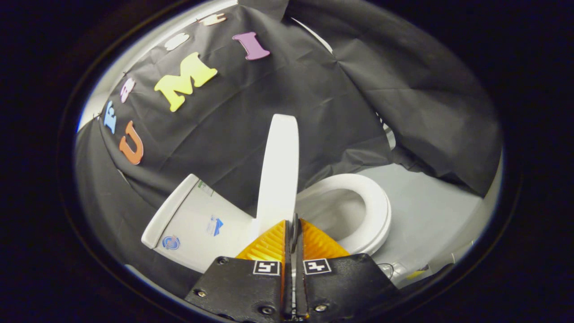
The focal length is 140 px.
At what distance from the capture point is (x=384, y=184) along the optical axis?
772 mm

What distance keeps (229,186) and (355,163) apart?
998 millimetres

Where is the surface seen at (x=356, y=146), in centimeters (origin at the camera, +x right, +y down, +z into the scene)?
(49.1, -15.3, 99.6)

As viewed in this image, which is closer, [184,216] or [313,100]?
[184,216]

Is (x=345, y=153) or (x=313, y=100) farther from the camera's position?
(x=345, y=153)

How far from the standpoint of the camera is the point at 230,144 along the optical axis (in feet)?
2.883

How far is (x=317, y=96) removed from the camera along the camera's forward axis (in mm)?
819

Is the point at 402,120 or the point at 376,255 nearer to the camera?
the point at 376,255

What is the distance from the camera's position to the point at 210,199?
0.462 meters

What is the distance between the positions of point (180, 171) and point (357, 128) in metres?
1.314

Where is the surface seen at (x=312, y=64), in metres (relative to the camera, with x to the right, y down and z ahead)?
(0.132, -0.696, 0.667)

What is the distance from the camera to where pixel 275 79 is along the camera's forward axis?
750 mm

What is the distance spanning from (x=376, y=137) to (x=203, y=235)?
1179 mm

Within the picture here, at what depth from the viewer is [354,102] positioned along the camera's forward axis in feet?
2.580

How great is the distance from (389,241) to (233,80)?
1287mm

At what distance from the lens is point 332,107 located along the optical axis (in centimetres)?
84.8

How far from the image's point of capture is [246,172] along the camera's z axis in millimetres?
1010
